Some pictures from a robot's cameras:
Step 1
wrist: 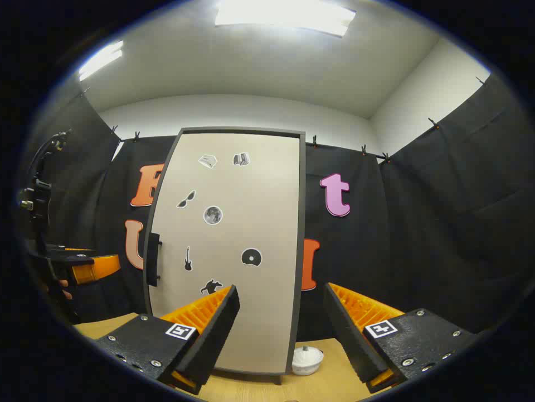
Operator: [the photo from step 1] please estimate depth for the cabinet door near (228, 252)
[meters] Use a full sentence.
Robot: The distance from the camera to the cabinet door near (228, 252) is 0.388m.
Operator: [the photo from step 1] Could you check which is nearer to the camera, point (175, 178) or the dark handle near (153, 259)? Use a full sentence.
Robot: Between the dark handle near (153, 259) and point (175, 178), the nearer to the camera turns out to be the dark handle near (153, 259).
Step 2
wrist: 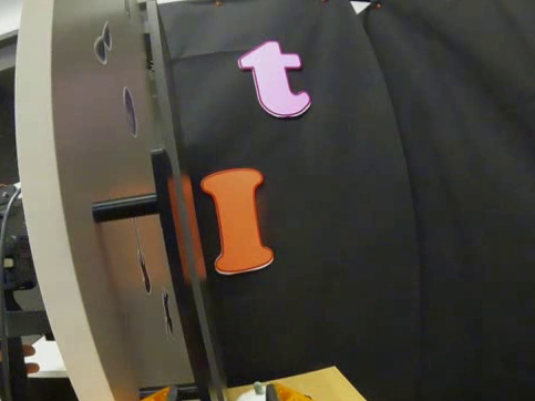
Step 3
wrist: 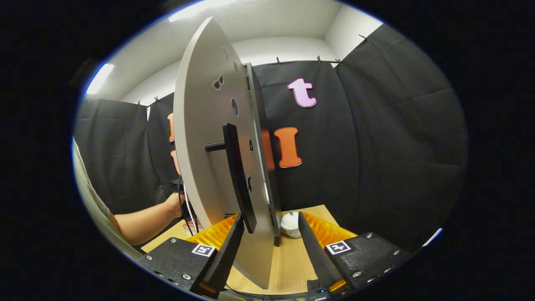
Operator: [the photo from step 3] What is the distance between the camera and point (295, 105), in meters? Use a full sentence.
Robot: The distance from the camera to point (295, 105) comes out to 0.874m.
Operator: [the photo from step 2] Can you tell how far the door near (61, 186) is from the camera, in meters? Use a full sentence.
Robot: Seen from the camera, the door near (61, 186) lies at a depth of 0.100m.
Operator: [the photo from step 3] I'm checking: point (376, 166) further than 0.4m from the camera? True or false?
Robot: true
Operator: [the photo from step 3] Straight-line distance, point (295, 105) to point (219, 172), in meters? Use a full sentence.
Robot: The direct distance between point (295, 105) and point (219, 172) works out to 0.864m.
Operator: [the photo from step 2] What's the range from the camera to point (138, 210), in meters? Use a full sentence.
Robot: The camera sees point (138, 210) at a depth of 0.132m.
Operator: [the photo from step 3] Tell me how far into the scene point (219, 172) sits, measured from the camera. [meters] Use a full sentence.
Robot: Point (219, 172) has a depth from the camera of 0.159m.
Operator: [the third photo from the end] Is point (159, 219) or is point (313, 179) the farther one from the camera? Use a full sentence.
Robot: Between point (159, 219) and point (313, 179), the one lying at greater depth is point (313, 179).
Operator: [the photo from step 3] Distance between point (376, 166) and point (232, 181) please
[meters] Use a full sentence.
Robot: The Euclidean distance from point (376, 166) to point (232, 181) measures 1.035m.
